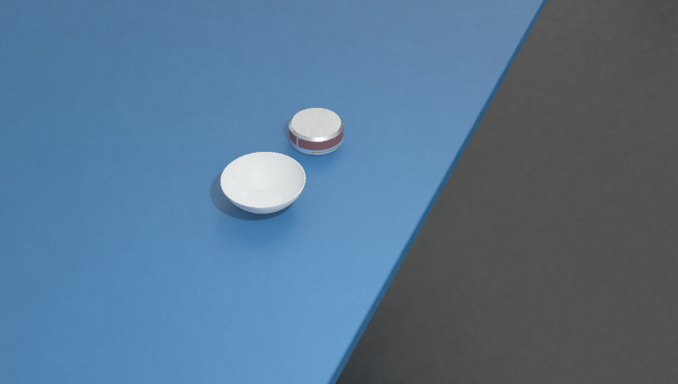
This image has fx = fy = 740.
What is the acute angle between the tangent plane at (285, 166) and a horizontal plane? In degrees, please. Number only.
57
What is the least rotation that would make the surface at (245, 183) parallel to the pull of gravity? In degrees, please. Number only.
48
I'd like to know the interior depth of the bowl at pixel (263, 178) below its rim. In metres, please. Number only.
0.040
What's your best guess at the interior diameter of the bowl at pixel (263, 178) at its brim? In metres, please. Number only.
0.116
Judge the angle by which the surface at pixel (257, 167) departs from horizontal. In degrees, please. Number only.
51
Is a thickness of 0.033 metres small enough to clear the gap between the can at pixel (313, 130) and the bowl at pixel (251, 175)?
Yes.
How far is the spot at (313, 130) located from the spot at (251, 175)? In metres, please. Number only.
0.124
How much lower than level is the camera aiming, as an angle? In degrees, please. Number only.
42
